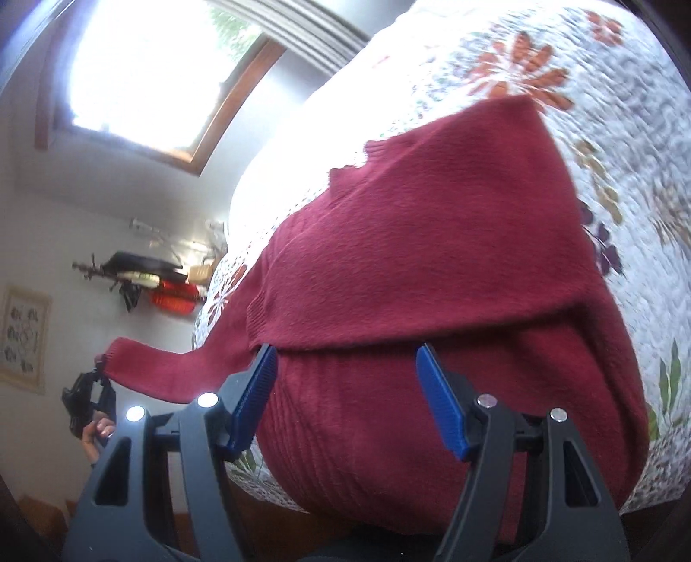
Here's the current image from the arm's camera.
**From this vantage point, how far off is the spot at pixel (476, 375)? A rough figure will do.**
6 inches

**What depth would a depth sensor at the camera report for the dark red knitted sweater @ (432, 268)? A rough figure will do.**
7 inches

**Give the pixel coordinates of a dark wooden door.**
no dark wooden door visible

